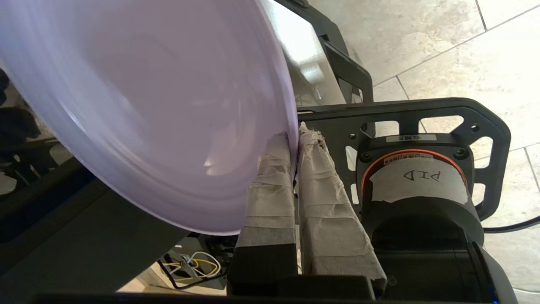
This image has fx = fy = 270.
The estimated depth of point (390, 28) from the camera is 23.7 inches.
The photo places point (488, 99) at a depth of 25.0 inches.
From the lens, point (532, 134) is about 25.4 inches away.
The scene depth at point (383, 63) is 25.8 inches.
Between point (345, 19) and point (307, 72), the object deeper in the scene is point (345, 19).
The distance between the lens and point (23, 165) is 19.7 inches.
